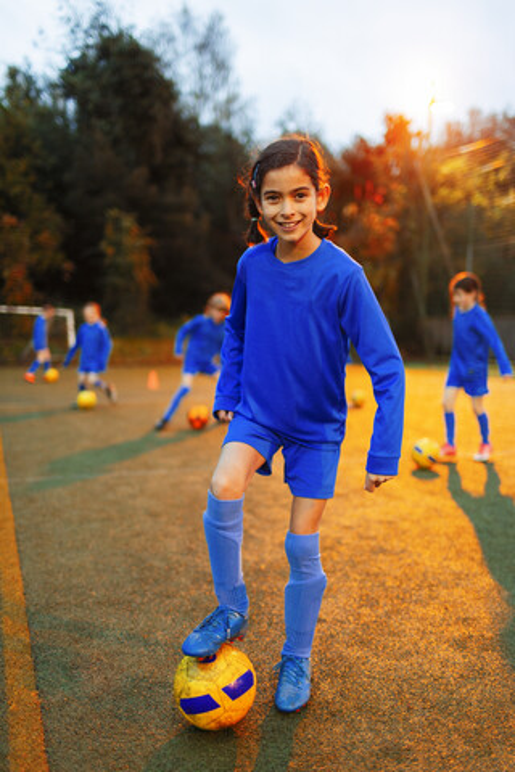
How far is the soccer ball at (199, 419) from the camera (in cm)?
836.7
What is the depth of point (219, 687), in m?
2.143
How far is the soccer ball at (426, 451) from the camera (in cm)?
595.7
